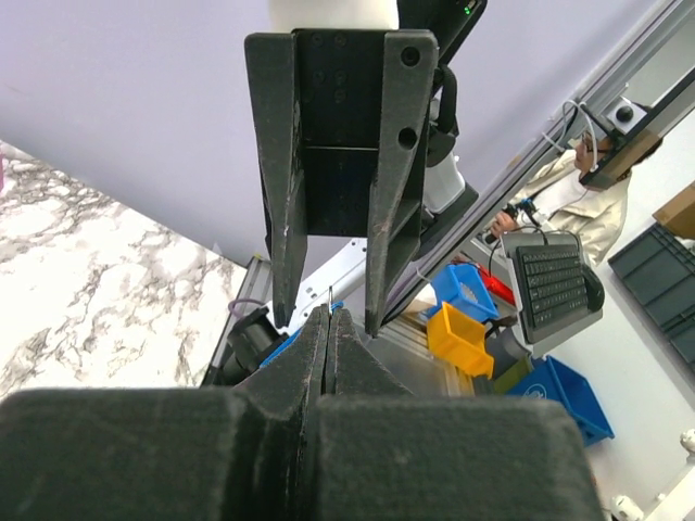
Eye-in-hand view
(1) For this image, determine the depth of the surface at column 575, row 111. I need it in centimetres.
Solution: 64
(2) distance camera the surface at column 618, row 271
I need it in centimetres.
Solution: 249
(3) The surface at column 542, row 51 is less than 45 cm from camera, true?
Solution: no
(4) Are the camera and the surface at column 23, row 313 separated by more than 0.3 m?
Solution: yes
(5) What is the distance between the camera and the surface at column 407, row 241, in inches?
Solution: 9
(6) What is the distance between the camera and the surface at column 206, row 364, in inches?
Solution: 25
